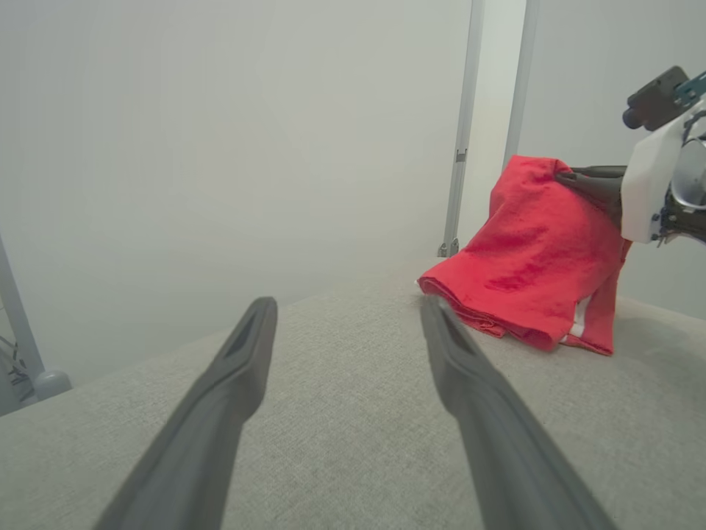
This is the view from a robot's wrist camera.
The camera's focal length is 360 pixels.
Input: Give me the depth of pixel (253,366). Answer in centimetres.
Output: 7.8 cm
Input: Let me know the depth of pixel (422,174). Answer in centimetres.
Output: 93.1 cm
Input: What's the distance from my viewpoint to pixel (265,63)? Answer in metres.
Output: 0.567 m
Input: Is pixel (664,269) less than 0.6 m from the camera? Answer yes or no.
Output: no
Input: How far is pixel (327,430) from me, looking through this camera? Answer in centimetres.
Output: 20.8 cm
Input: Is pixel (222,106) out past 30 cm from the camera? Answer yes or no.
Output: yes
